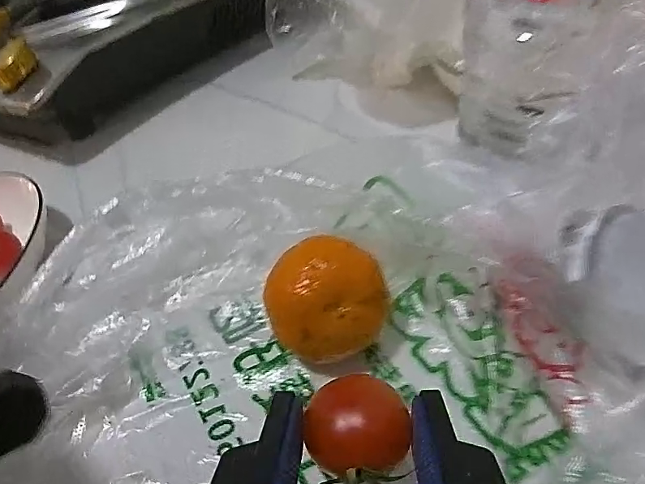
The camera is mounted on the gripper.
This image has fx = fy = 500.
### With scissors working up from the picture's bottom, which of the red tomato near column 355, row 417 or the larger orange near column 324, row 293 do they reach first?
The red tomato.

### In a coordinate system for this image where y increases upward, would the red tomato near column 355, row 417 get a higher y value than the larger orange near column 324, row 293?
No.

